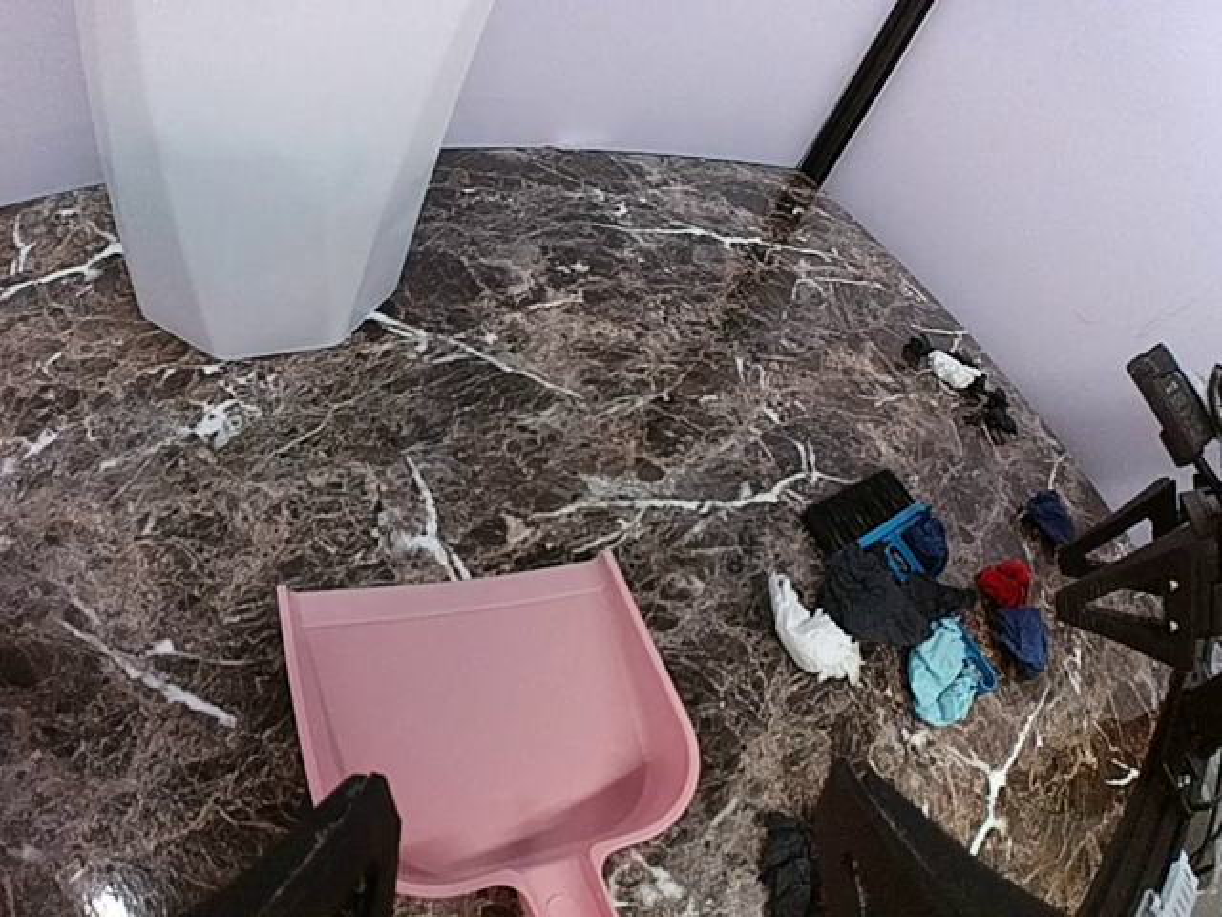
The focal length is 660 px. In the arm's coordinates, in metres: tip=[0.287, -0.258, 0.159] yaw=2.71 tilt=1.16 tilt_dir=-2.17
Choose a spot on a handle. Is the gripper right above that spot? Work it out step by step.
Handle: pixel (558, 889)
Going straight down, the gripper lands at: (464, 870)
Offset right in the picture ≈ 0.026 m
Offset up in the picture ≈ -0.007 m
Picture right, in the arm's axes = (cos(yaw), sin(yaw)) = (cos(2.71), sin(2.71)) = (-0.908, 0.418)
Picture up, in the arm's axes = (-sin(yaw), cos(yaw)) = (-0.418, -0.908)
Move = offset right × picture right + offset up × picture up = 0.026 × (-0.908, 0.418) + (-0.007) × (-0.418, -0.908) = (-0.021, 0.017) m
Target = tip + move = (0.287, -0.258) + (-0.021, 0.017) = (0.266, -0.241) m
Distance to move = √((-0.021)² + 0.017²) = 0.027 m
Lined up (within 0.02 m)? 0.027 ≥ 0.02, so no
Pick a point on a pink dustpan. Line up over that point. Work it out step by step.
Pink dustpan: pixel (516, 707)
Going straight down, the gripper lands at: (464, 870)
Offset right in the picture ≈ 0.016 m
Offset up in the picture ≈ 0.067 m
Picture right, in the arm's axes = (cos(yaw), sin(yaw)) = (cos(2.71), sin(2.71)) = (-0.908, 0.418)
Picture up, in the arm's axes = (-sin(yaw), cos(yaw)) = (-0.418, -0.908)
Move = offset right × picture right + offset up × picture up = 0.016 × (-0.908, 0.418) + 0.067 × (-0.418, -0.908) = (-0.043, -0.054) m
Target = tip + move = (0.287, -0.258) + (-0.043, -0.054) = (0.244, -0.312) m
Distance to move = √((-0.043)² + (-0.054)²) = 0.069 m
Lined up before moving (within 0.02 m)? 0.069 ≥ 0.02, so no
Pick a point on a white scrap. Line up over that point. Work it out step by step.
White scrap: pixel (821, 648)
Going straight down, the gripper lands at: (464, 870)
Offset right in the picture ≈ 0.155 m
Offset up in the picture ≈ 0.101 m
Picture right, in the arm's axes = (cos(yaw), sin(yaw)) = (cos(2.71), sin(2.71)) = (-0.908, 0.418)
Picture up, in the arm's axes = (-sin(yaw), cos(yaw)) = (-0.418, -0.908)
Move = offset right × picture right + offset up × picture up = 0.155 × (-0.908, 0.418) + 0.101 × (-0.418, -0.908) = (-0.183, -0.027) m
Target = tip + move = (0.287, -0.258) + (-0.183, -0.027) = (0.104, -0.285) m
Distance to move = √((-0.183)² + (-0.027)²) = 0.185 m
Lined up before moving (within 0.02 m)? 0.185 ≥ 0.02, so no
